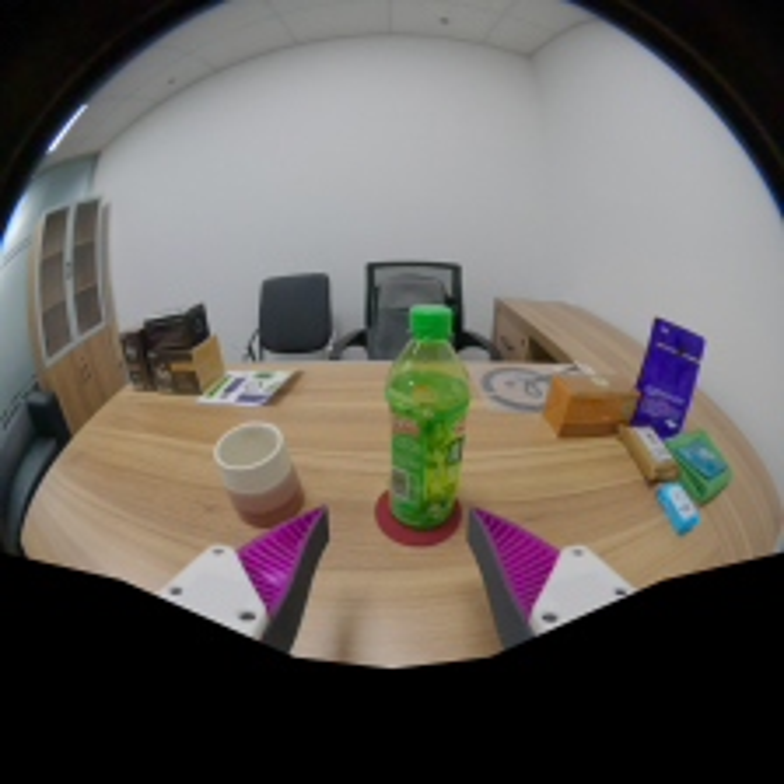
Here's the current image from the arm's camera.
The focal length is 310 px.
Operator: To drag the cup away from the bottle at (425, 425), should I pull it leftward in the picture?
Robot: Yes.
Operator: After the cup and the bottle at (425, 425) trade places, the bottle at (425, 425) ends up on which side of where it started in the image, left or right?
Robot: Left.
